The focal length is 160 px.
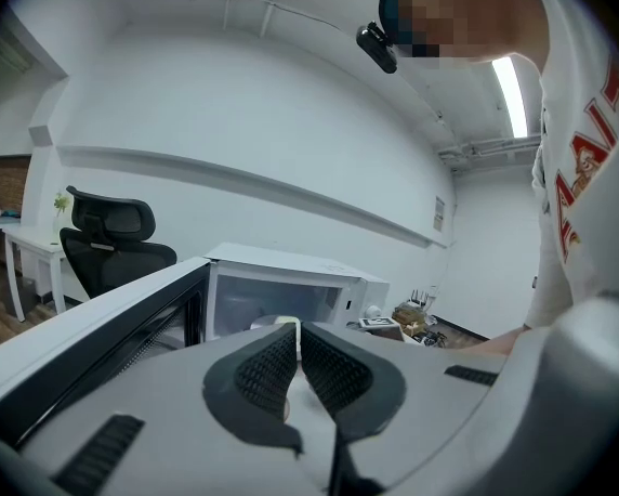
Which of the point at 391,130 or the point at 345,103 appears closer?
the point at 345,103

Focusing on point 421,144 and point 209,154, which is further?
point 421,144

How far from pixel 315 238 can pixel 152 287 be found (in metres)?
1.508

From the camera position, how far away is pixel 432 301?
280.0 centimetres

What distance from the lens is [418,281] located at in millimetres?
2577

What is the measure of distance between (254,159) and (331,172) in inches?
27.13

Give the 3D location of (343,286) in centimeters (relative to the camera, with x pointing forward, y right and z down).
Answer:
(38.1, 8.1, 9.1)

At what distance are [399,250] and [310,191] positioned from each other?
163.1 centimetres

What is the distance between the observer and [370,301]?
0.379 metres

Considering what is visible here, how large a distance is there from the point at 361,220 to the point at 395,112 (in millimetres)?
1640

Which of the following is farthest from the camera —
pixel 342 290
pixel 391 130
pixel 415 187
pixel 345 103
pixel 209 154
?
pixel 415 187

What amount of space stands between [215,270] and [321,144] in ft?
4.842

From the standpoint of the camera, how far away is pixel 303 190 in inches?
53.26

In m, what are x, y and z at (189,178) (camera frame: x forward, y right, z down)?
(1.041, -0.939, -0.556)

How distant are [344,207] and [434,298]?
9.230 feet

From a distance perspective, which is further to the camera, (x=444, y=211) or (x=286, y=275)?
(x=444, y=211)

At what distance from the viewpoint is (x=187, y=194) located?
1055 mm

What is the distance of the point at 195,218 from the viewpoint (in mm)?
1110

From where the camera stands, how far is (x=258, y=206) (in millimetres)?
1318

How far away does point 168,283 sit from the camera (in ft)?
0.427

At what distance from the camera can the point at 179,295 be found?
15.4 cm

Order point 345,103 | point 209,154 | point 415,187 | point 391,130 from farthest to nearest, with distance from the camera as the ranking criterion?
1. point 415,187
2. point 391,130
3. point 345,103
4. point 209,154

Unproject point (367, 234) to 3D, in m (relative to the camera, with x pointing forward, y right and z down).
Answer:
(1.899, 0.689, -0.159)
